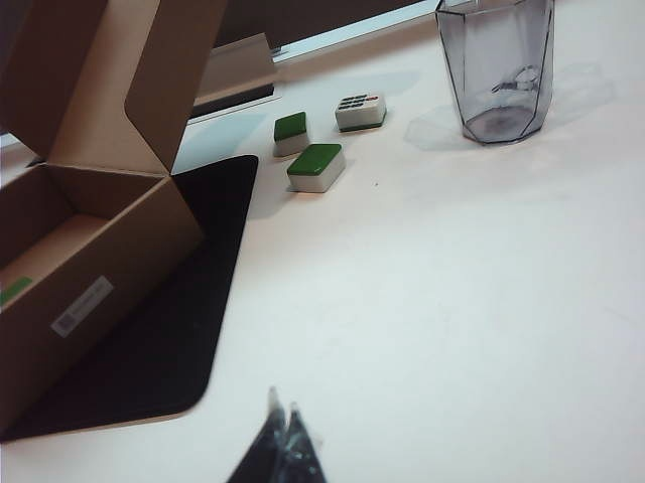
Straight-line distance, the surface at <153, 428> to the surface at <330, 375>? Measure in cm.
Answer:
Approximately 9.7 cm.
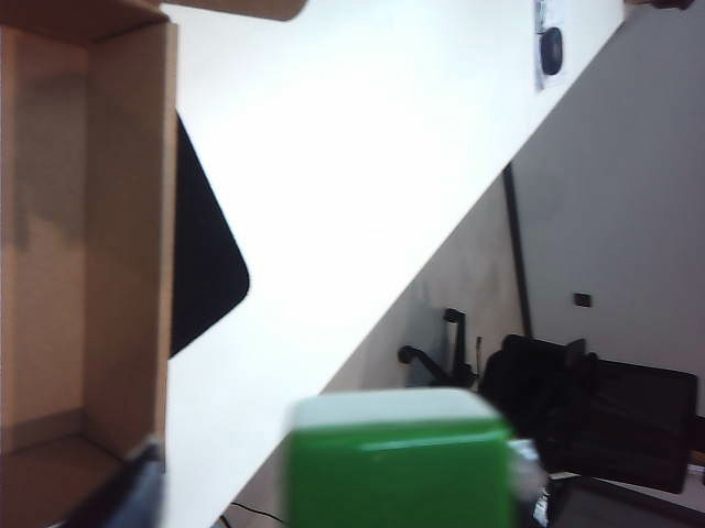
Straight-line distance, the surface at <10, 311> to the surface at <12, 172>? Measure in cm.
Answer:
Approximately 5.8 cm.
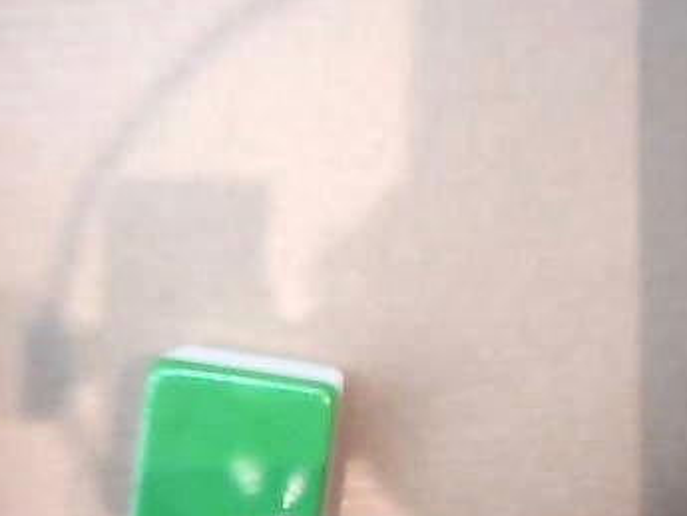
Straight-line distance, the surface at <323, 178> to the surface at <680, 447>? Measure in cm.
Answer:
Approximately 8.3 cm.
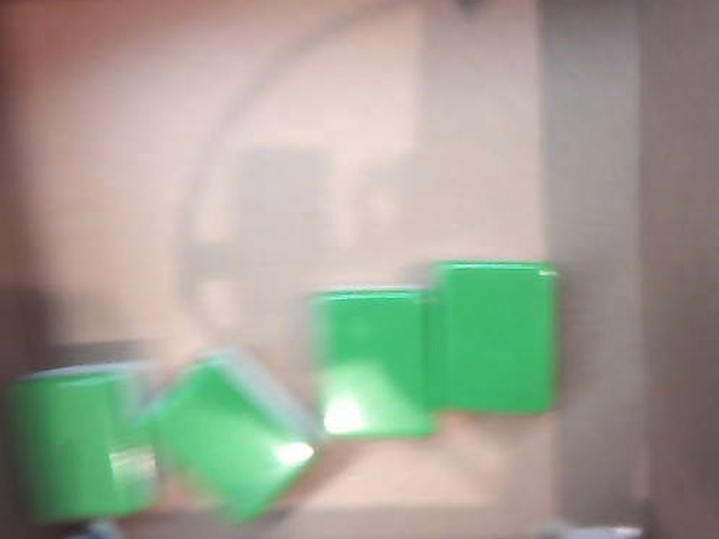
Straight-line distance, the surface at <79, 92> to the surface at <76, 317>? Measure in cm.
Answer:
Approximately 6.9 cm.
